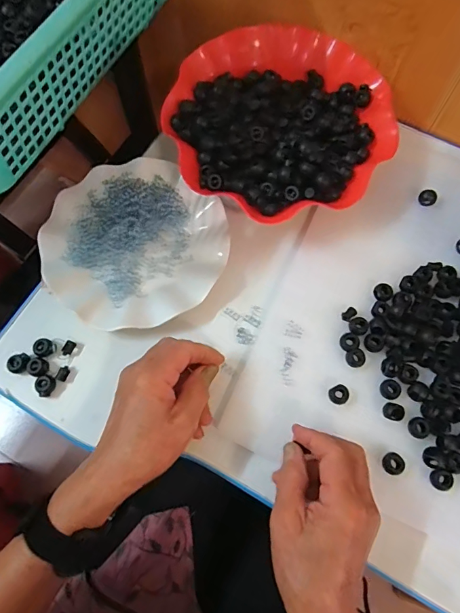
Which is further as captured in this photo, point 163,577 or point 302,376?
point 163,577

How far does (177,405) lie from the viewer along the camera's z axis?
0.322 meters

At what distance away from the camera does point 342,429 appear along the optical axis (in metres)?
0.364

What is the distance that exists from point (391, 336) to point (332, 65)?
30.0 cm

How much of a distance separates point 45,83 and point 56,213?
0.477ft

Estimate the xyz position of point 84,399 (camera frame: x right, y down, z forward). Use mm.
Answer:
(-134, 86, 383)

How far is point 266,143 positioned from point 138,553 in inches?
16.98

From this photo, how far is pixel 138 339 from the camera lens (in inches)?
15.56

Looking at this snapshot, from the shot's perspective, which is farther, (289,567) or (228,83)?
(228,83)

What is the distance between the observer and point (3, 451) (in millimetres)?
1016

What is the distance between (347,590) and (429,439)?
14.8 cm

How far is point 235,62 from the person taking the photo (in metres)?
0.453

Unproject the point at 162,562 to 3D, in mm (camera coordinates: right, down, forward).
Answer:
(-69, 261, 424)

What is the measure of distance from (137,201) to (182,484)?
323 millimetres

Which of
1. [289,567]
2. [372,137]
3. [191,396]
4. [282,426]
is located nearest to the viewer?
[289,567]

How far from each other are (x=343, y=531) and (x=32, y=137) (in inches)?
14.38

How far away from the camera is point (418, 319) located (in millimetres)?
388

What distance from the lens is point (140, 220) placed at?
424 mm

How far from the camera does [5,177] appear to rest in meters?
0.321

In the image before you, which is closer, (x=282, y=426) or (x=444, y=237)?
(x=282, y=426)

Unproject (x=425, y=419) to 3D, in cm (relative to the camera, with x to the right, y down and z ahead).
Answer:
(16.9, 9.8, 36.0)

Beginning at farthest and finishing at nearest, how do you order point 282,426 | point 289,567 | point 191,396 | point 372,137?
point 372,137
point 282,426
point 191,396
point 289,567

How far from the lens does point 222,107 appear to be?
0.419 metres
